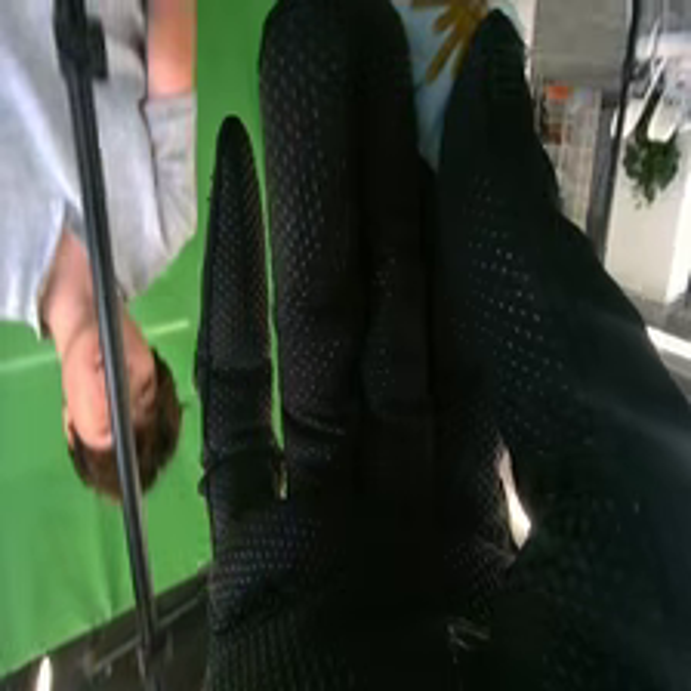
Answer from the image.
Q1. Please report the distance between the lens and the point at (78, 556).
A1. 1.364 metres.

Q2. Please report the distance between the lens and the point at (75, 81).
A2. 0.333 metres.

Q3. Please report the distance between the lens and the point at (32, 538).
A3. 1.269 metres.

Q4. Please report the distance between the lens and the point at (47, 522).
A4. 1.284 metres.

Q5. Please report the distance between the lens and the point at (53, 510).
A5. 1.287 metres.

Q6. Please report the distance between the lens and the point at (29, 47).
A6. 0.584 metres.

